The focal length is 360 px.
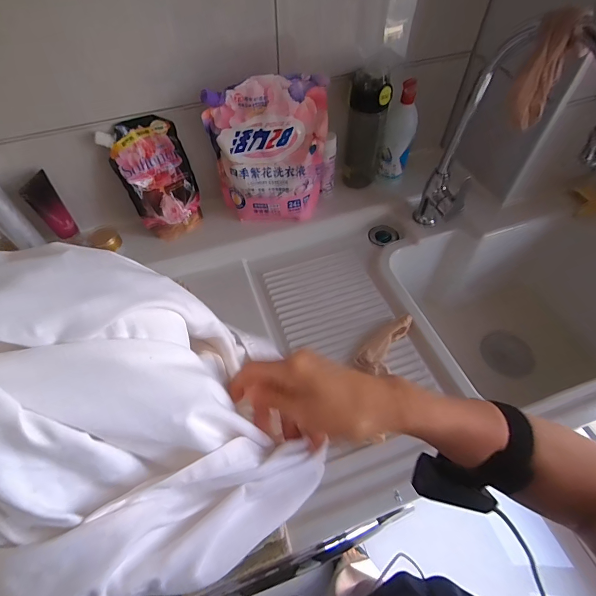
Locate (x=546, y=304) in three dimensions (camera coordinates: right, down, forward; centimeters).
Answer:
(58.6, 1.3, 86.7)

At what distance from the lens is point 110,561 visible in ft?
0.684

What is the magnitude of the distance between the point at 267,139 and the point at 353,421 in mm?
528

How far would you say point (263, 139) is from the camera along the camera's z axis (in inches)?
24.81

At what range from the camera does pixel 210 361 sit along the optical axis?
0.312m

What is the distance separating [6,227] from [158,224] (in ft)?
0.816

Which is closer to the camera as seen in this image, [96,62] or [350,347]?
[350,347]

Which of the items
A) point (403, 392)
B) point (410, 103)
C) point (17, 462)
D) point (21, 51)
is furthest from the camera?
point (21, 51)

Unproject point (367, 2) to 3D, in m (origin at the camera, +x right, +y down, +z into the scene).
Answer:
(0.150, -0.638, 0.756)

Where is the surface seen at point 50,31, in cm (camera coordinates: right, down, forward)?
(-57.5, -62.3, 80.6)

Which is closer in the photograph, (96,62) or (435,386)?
(435,386)

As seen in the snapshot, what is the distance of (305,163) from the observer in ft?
2.148

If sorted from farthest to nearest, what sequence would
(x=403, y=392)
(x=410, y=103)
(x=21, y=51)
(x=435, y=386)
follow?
(x=21, y=51)
(x=410, y=103)
(x=435, y=386)
(x=403, y=392)

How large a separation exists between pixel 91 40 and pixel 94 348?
3.242 ft

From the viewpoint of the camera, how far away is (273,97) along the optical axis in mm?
575

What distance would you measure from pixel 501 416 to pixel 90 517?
0.293 m

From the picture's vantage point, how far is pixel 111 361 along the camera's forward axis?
0.216 m

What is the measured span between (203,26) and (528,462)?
1.059 meters

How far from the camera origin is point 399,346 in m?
0.617

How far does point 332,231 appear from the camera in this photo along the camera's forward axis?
83.2 cm

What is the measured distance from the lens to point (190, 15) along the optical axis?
841 mm

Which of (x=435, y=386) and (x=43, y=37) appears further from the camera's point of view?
(x=43, y=37)

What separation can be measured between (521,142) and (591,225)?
25.4 cm
